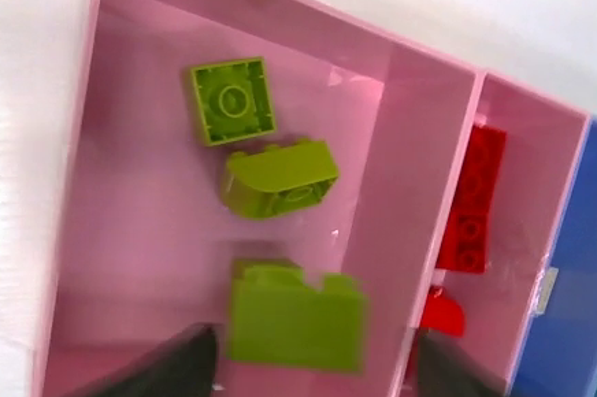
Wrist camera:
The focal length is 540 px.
**If this image were a map with north pointing up, which of the square lime brick seen at (230,101) or the curved lime brick seen at (280,177) would lie further north? Answer in JSON.**
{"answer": "the square lime brick"}

**To make the large lime brick seen at (296,314) as far from the camera as the curved lime brick seen at (280,177), which way would the large lime brick seen at (296,314) need to move, toward the camera or away from the camera? Answer in JSON.**
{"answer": "away from the camera"}

**Using a depth slice that isolates whichever of the large lime brick seen at (296,314) and the square lime brick seen at (230,101) is nearer, would the slice exclude the square lime brick seen at (230,101)? Answer in JSON.**
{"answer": "yes"}

**If the photo is cropped starting at the lower edge, would the curved lime brick seen at (280,177) be removed before the large lime brick seen at (296,314)? Answer in JSON.**
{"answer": "no"}

